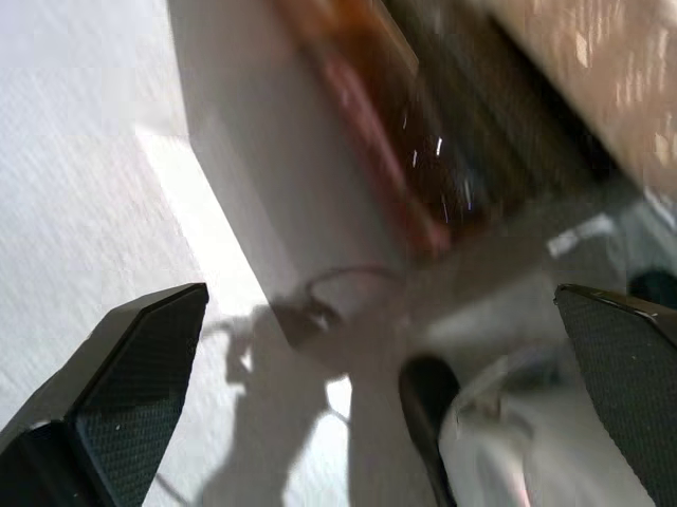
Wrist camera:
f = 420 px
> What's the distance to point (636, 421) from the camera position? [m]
0.079 metres
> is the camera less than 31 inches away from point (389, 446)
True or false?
true
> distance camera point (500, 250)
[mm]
513 millimetres
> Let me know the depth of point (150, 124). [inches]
20.9 inches
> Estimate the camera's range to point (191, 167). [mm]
520 millimetres
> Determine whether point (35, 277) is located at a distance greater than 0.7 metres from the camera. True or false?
false
